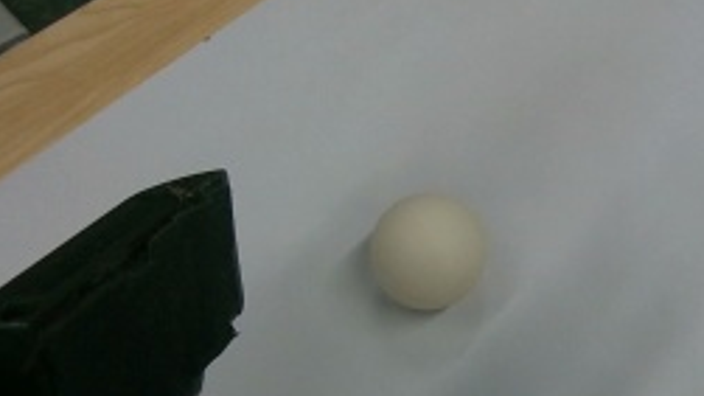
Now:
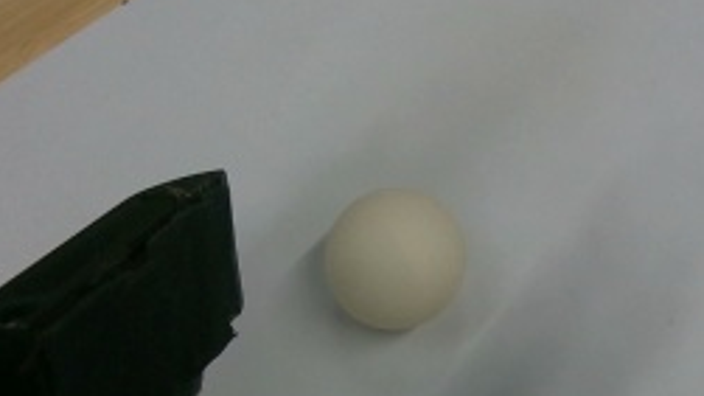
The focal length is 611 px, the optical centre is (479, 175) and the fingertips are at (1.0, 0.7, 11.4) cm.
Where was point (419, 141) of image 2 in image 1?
[451, 157]
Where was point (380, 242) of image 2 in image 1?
[415, 237]
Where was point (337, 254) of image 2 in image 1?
[380, 245]
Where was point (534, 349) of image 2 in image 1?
[548, 343]
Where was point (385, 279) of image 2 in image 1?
[418, 267]
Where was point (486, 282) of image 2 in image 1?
[506, 276]
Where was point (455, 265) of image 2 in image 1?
[477, 258]
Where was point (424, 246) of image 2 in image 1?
[451, 241]
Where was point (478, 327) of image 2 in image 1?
[496, 316]
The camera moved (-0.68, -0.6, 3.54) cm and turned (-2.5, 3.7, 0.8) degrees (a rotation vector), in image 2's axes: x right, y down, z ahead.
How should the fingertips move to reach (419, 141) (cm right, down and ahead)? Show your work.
Match in image 1: (451, 157)
Lens distortion: small
With the camera's turn undone = (451, 157) rotated by (2.5, -3.7, -0.8) degrees = (411, 131)
Disparity in y = 131 - 141 = -10 px
Pixels from centre = 131 - 175 = -44 px
Depth = (focal length × move down - pixels from centre × move ahead) / disparity = (611 × (-0.6) - (-44) × 3.54) / (-10) = (-366.6 - (-155.76)) / (-10) = -210.84 / (-10) = 21.1 cm
Right of the camera = (x - centre x) × depth / focal length = (419 - 479) × 21.1 / 611 = -2.1 cm
Down from the camera = (y - centre y) × depth / focal length = (141 - 175) × 21.1 / 611 = -1.2 cm
From the fingertips = (right, down, depth) - fingertips = (-2.1, -1.2, 21.1) - (1.0, 0.7, 11.4) = (-3.1, -1.9, 9.7) cm
Between the fingers? no
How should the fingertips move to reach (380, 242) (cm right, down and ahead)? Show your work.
Match in image 1: (415, 237)
Lens distortion: small
With the camera's turn undone = (415, 237) rotated by (2.5, -3.7, -0.8) degrees = (376, 212)
Disparity in y = 212 - 242 = -30 px
Pixels from centre = 212 - 175 = 37 px
Depth = (focal length × move down - pixels from centre × move ahead) / disparity = (611 × (-0.6) - 37 × 3.54) / (-30) = (-366.6 - 130.98) / (-30) = -497.58 / (-30) = 16.6 cm
Right of the camera = (x - centre x) × depth / focal length = (380 - 479) × 16.6 / 611 = -2.7 cm
Down from the camera = (y - centre y) × depth / focal length = (242 - 175) × 16.6 / 611 = 1.8 cm
From the fingertips = (right, down, depth) - fingertips = (-2.7, 1.8, 16.6) - (1.0, 0.7, 11.4) = (-3.7, 1.1, 5.2) cm
Between the fingers? no
